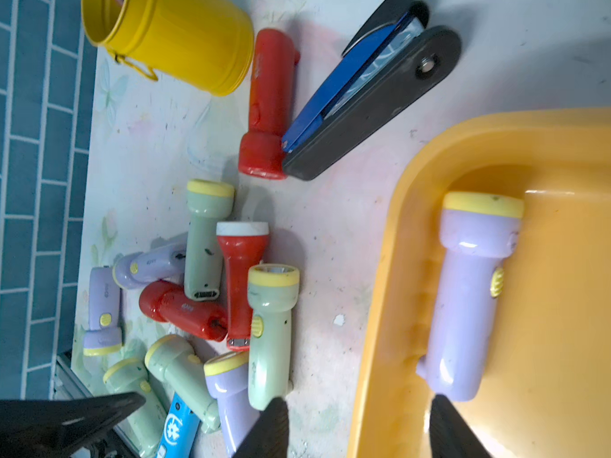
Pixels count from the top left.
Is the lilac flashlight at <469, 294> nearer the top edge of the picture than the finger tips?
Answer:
yes
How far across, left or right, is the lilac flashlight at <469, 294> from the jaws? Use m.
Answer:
0.070 metres to the right
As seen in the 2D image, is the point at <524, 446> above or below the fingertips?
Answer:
below
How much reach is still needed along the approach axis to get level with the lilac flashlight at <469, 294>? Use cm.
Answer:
roughly 8.5 centimetres
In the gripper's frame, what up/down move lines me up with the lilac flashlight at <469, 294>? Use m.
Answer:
0.022 metres down
